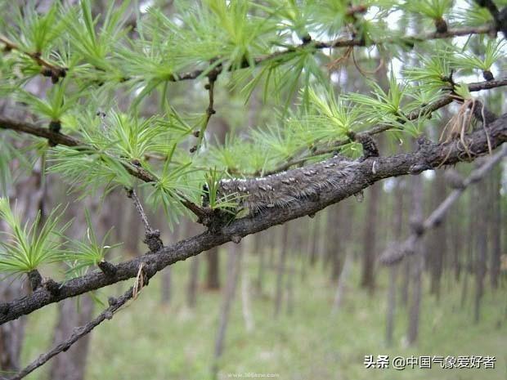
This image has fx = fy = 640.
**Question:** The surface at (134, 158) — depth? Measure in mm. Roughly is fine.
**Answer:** Roughly 251 millimetres from the viewpoint.

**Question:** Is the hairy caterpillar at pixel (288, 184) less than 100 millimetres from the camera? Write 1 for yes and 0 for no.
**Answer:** 0

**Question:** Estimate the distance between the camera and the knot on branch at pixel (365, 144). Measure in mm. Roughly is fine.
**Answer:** Maybe 259 millimetres.

